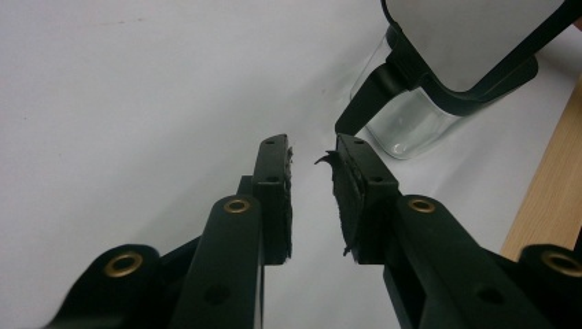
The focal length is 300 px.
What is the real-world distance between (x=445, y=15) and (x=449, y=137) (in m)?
0.131

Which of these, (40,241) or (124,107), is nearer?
(40,241)

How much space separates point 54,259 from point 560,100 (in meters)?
0.437

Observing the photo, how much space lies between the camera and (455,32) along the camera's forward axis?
143 millimetres

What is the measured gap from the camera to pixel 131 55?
21.9 centimetres

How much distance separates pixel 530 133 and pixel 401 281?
283 millimetres

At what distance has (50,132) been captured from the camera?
18.5 cm

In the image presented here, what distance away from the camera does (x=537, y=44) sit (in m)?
0.130

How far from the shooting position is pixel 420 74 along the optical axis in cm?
15.7

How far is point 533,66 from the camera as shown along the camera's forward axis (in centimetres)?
18.0

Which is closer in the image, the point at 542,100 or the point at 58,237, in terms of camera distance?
the point at 58,237

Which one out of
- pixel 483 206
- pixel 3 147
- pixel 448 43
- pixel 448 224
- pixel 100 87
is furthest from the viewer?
pixel 483 206

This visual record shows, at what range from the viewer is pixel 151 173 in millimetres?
187

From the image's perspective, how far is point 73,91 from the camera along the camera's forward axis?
0.199 metres

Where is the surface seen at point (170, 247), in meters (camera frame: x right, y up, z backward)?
(-0.070, -0.048, -0.172)

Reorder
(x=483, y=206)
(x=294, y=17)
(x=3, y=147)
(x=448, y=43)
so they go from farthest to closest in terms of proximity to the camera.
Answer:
(x=294, y=17) > (x=483, y=206) > (x=3, y=147) > (x=448, y=43)

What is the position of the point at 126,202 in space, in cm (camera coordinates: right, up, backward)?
(-9.8, -2.2, -17.7)

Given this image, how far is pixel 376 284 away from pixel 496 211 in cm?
11.8

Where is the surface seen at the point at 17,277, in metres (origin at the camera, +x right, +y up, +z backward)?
(-0.140, -0.058, -0.152)

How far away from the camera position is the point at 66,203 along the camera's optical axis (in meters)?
0.170

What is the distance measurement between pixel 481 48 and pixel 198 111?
17.2cm

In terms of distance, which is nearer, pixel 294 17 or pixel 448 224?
pixel 448 224

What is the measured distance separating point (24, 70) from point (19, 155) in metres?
0.064
